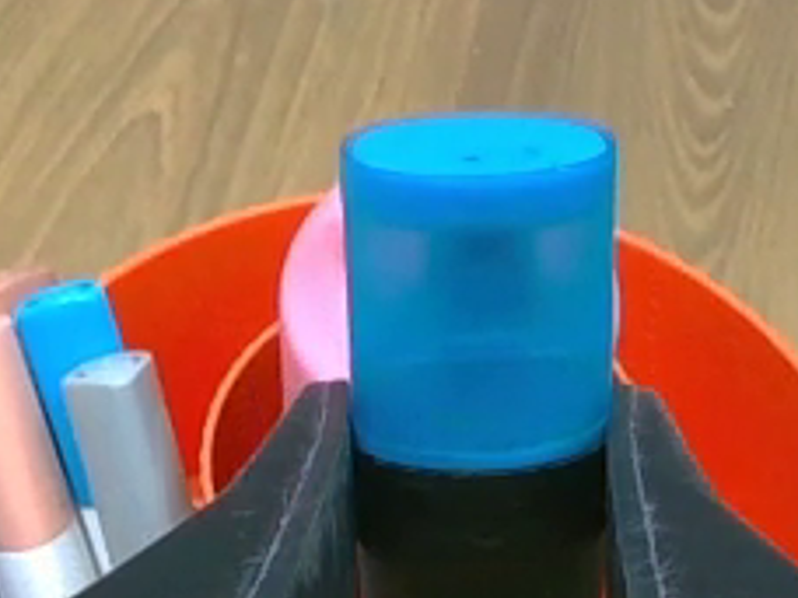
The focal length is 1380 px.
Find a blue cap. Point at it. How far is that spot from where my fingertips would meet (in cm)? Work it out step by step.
Where the fingertips would meet: at (492, 420), depth ≈ 14.9 cm
Blue cap: at (477, 211), depth ≈ 12.1 cm
Ahead = object depth − fingertip depth = 12.1 − 14.9 = -2.8 cm
Right of the fingertips ≈ 0.0 cm
Down from the fingertips ≈ -2.2 cm
Distance = √(ahead² + right² + down²) = √((-2.8)² + 0.0² + (-2.2)²) = 3.6 cm
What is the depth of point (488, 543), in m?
0.136
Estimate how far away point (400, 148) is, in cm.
12.7
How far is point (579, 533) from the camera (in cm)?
13.9
